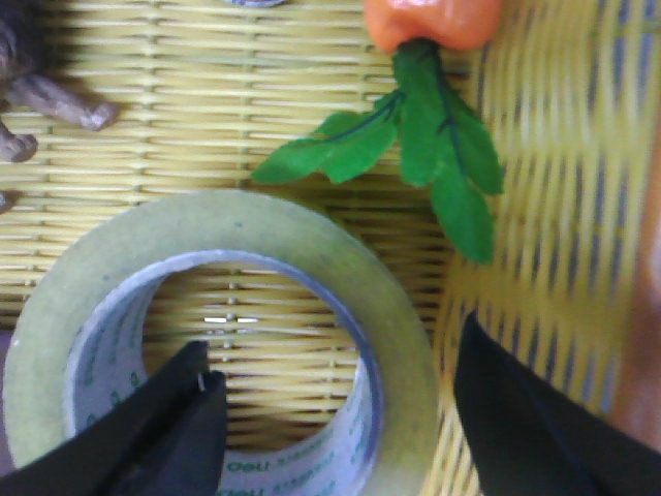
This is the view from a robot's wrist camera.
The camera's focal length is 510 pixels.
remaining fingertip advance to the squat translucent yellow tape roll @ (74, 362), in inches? 0.5 inches.
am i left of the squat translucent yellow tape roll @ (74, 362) No.
